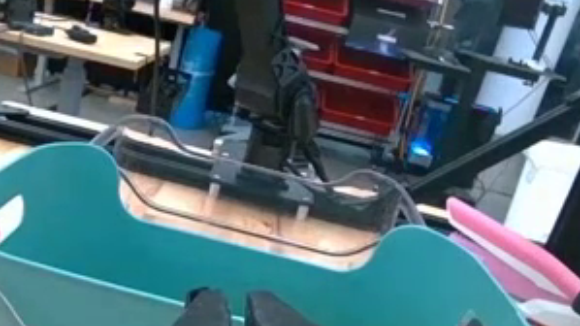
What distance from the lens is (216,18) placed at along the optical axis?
429.1cm

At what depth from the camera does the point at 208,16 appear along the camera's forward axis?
429.2cm

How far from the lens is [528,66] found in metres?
3.707

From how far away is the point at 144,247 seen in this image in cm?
39.3

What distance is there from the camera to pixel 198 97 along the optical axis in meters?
3.688

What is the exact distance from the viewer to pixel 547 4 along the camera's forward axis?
3.813 m

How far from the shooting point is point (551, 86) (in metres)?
3.874

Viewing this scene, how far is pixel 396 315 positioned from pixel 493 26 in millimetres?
3772

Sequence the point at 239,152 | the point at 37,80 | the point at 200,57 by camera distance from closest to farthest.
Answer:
the point at 239,152, the point at 37,80, the point at 200,57

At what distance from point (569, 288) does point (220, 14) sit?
3963 millimetres

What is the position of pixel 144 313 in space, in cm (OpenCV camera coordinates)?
(-5.4, 5.5, 22.3)

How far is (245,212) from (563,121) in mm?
360

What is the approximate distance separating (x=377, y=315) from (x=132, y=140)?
49.4 cm

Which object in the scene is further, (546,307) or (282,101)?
(282,101)

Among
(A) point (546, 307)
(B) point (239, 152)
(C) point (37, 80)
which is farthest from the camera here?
(C) point (37, 80)

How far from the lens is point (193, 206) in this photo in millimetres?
702

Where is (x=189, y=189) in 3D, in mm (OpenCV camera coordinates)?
(-123, 32, 745)

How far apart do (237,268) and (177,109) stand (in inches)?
132.81

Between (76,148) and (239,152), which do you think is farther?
(239,152)

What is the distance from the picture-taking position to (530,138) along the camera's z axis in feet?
2.451

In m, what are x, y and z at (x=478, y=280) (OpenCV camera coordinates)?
(0.096, 0.062, 0.345)

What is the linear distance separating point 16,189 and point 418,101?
12.702 ft

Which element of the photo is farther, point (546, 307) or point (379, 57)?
point (379, 57)
